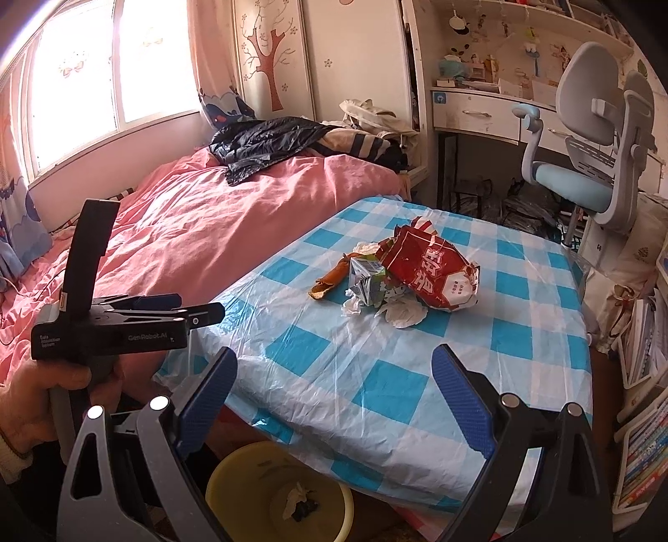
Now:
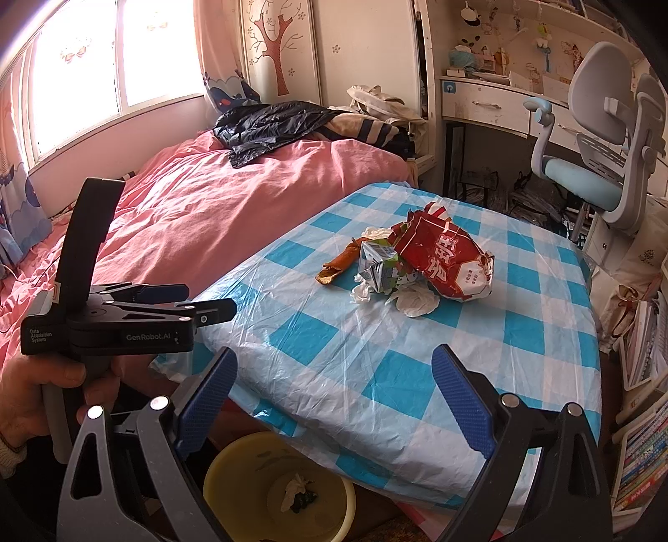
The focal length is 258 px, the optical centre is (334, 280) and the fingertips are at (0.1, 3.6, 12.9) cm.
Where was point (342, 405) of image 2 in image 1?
[334, 411]
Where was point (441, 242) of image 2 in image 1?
[427, 255]
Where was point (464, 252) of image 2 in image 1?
[450, 264]
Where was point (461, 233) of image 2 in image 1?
[447, 246]
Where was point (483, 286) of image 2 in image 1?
[469, 296]
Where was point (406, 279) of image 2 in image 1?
[394, 293]
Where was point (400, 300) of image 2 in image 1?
[389, 312]
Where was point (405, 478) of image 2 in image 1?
[395, 481]
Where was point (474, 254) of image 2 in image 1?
[459, 265]
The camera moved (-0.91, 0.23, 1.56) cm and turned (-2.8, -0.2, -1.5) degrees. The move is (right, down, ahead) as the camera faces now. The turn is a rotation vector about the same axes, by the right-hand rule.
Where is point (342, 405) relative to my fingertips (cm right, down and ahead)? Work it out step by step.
Match in image 1: (334, 411)
Lens distortion: too large to triangulate
Depth ≈ 18.9 cm
Right of the camera ≈ 0.7 cm
Down from the camera ≈ 10.0 cm
Offset = (right, down, depth) − fingertips = (0.7, 10.0, 18.9) − (0.1, 3.6, 12.9) = (0.6, 6.4, 6.0) cm
Between the fingers? no
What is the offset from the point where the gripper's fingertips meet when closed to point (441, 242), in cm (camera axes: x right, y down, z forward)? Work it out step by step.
Match in image 1: (427, 255)
Lens distortion: too large to triangulate
Depth ≈ 27.6 cm
Right of the camera ≈ 12.3 cm
Down from the camera ≈ -4.3 cm
Offset = (right, down, depth) − fingertips = (12.3, -4.3, 27.6) − (0.1, 3.6, 12.9) = (12.2, -7.9, 14.7) cm
Between the fingers? no
